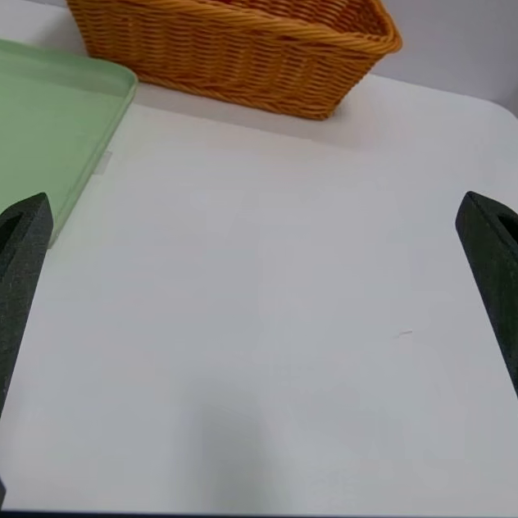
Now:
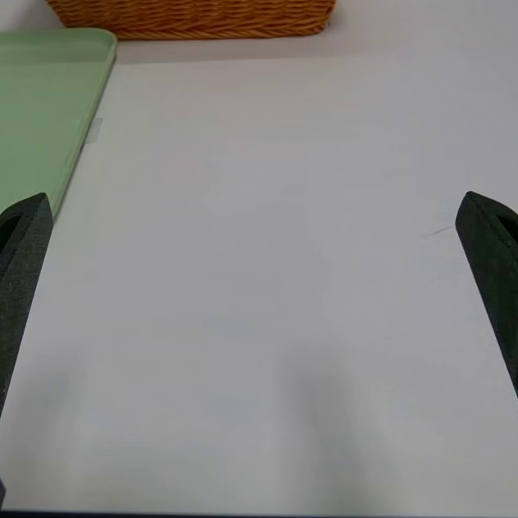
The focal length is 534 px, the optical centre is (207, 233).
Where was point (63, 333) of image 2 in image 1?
[45, 356]
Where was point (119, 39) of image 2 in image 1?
[139, 80]
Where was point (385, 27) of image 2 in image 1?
[382, 129]
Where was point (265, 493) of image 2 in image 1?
out of view
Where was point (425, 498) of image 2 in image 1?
out of view
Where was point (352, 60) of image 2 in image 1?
[349, 152]
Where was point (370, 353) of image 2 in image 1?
[332, 433]
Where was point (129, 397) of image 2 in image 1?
[102, 432]
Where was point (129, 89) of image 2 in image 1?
[141, 130]
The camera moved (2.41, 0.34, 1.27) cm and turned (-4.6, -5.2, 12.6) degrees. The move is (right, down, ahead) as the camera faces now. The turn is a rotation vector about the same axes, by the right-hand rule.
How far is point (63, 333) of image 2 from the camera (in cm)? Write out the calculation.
In image 1: (45, 356)
Lens distortion: small
With the camera's turn undone = (45, 356) rotated by (4.6, 5.2, -12.6) degrees = (123, 336)
Disparity in x = 123 - 63 = 60 px
Pixels from centre = 123 - 207 = -84 px
Depth = (focal length × move right - pixels from centre × move ahead) / disparity = (534 × 2.41 - (-84) × 1.27) / 60 = (1286.94 - (-106.68)) / 60 = 1393.62 / 60 = 23.2 cm
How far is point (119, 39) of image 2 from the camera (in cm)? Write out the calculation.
In image 1: (139, 80)
Lens distortion: small
With the camera's turn undone = (139, 80) rotated by (4.6, 5.2, -12.6) degrees = (149, 48)
Disparity in x = 149 - 119 = 30 px
Pixels from centre = 149 - 207 = -58 px
Depth = (focal length × move right - pixels from centre × move ahead) / disparity = (534 × 2.41 - (-58) × 1.27) / 30 = (1286.94 - (-73.66)) / 30 = 1360.6 / 30 = 45.4 cm
